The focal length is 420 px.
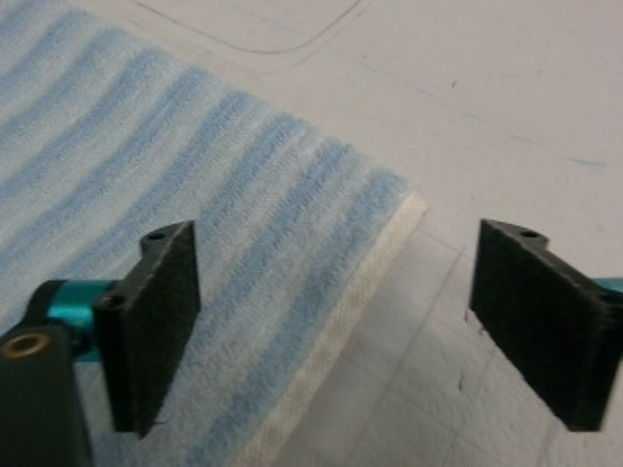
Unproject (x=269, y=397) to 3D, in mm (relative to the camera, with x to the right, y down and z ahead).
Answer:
(-11, 41, 105)

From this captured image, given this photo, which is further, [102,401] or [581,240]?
[581,240]

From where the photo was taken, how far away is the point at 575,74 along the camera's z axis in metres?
0.182

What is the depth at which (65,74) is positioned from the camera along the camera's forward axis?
0.507 feet

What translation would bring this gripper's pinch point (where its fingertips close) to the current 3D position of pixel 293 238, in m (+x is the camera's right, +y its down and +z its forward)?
(-0.009, -0.005, 0.015)

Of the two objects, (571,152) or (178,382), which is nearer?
(178,382)

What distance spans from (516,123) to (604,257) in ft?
0.191

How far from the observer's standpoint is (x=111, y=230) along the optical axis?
0.406ft

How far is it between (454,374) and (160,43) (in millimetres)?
162

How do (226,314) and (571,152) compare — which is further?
(571,152)

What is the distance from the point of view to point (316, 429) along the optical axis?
10.3cm

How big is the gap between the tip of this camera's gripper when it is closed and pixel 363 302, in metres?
0.019

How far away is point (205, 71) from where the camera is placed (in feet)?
0.532

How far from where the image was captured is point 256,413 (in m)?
0.103

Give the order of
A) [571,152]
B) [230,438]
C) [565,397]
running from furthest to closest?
[571,152]
[230,438]
[565,397]

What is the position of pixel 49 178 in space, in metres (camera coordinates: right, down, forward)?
(-0.084, -0.018, 0.131)

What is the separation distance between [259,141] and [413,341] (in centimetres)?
8.0

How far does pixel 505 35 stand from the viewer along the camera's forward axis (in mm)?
192

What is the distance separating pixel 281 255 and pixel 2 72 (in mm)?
129

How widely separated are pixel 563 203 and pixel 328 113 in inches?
3.41

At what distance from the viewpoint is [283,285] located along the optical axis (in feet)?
0.395

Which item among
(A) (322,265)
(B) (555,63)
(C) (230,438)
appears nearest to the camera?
(C) (230,438)

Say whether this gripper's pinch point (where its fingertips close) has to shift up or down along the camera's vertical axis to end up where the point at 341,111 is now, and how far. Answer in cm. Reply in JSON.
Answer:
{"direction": "up", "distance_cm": 5.2}

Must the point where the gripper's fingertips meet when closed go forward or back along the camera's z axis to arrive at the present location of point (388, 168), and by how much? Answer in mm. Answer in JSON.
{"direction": "forward", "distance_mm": 33}

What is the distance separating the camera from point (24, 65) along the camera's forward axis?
15.5 cm

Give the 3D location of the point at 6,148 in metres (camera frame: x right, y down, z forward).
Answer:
(-0.101, -0.028, 0.135)

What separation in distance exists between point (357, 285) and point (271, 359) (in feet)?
0.105
